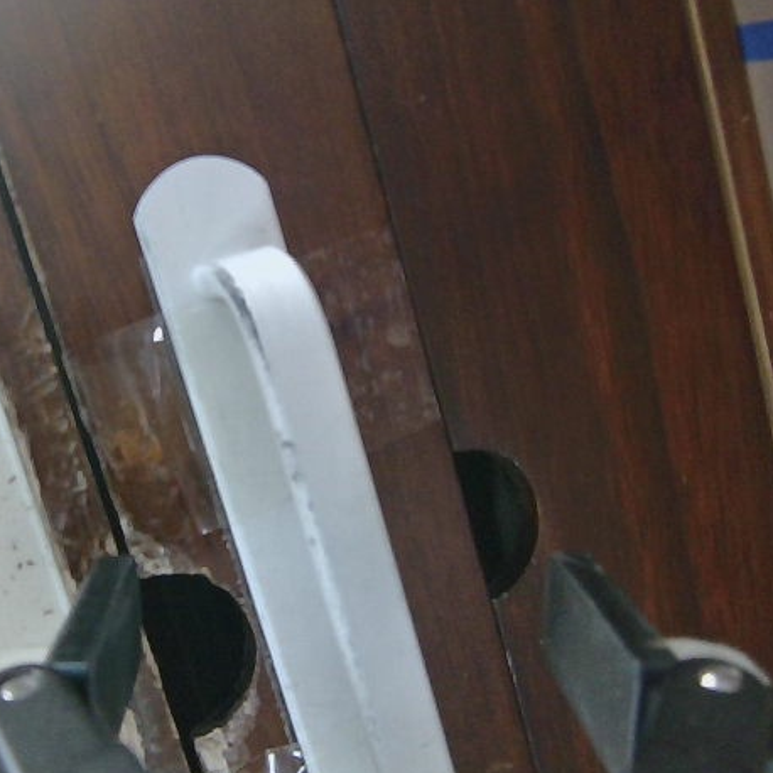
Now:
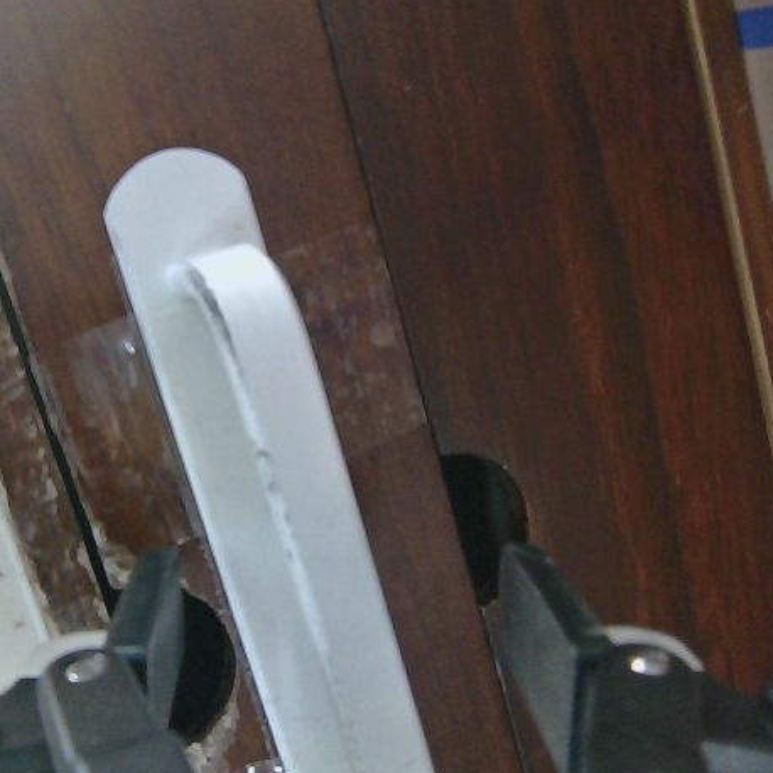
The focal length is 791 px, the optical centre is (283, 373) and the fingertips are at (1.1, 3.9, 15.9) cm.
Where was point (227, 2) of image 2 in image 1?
[250, 18]
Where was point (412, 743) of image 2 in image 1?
[429, 727]
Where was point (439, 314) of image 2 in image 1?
[452, 315]
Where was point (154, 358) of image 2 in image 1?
[181, 355]
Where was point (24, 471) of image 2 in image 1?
[56, 463]
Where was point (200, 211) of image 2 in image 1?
[225, 215]
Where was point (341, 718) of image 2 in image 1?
[360, 702]
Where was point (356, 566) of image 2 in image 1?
[376, 554]
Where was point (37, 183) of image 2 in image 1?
[71, 188]
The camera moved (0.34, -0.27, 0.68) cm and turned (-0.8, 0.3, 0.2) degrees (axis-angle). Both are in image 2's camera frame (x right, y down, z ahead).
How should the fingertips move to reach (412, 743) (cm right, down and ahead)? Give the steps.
Same point in image 1: (429, 727)
Lens distortion: small
Without the rotation = (429, 727) rotated by (0.8, -0.3, -0.2) degrees = (425, 713)
Parallax in y = 713 − 743 = -30 px
Pixels from centre = 713 − 373 = 340 px
Depth = (focal length × move down − pixels from centre × move ahead) / parallax = (791 × (-0.27) − 340 × 0.68) / (-30) = (-213.57 − 231.2) / (-30) = -444.77 / (-30) = 14.8 cm
Right of the camera = (x − centre x) × depth / focal length = (412 − 283) × 14.8 / 791 = 2.4 cm
Down from the camera = (y − centre y) × depth / focal length = (743 − 373) × 14.8 / 791 = 6.9 cm
From the fingertips = (right, down, depth) − fingertips = (2.4, 6.9, 14.8) − (1.1, 3.9, 15.9) = (1.3, 3.0, -1.1) cm
Is that point where the fingertips would close? no
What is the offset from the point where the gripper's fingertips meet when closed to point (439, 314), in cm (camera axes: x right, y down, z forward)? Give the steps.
Same point in image 1: (452, 315)
Lens distortion: small, but the shift is too small to rely on once the turn is undone
Estimated depth ≈ 18.2 cm
Right of the camera = (x − centre x) × depth / focal length = (439 − 283) × 18.2 / 791 = 3.6 cm
Down from the camera = (y − centre y) × depth / focal length = (314 − 373) × 18.2 / 791 = -1.4 cm
From the fingertips = (right, down, depth) − fingertips = (3.6, -1.4, 18.2) − (1.1, 3.9, 15.9) = (2.5, -5.3, 2.3) cm
Is that point where the fingertips would close? no
